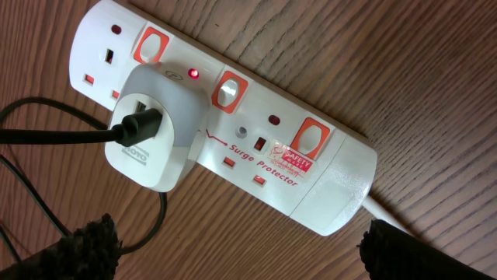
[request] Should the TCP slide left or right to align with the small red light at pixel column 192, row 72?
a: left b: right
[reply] a
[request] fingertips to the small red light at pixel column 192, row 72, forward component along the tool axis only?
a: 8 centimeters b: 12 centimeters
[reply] a
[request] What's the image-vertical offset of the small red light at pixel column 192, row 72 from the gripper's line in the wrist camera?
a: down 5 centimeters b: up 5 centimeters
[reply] b
